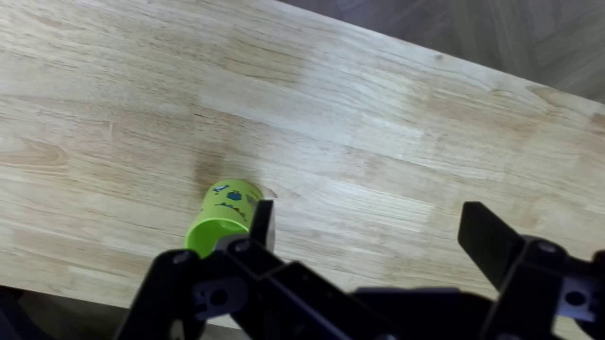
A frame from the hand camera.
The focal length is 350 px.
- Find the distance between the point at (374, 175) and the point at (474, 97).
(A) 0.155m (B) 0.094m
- A
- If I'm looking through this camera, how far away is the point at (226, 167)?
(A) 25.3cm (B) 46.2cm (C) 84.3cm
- B
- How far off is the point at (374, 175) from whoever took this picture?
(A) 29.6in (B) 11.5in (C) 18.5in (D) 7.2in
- C
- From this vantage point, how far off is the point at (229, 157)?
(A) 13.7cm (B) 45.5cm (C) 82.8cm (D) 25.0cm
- B
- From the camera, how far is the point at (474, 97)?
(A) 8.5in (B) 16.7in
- B
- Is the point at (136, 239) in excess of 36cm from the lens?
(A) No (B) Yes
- B
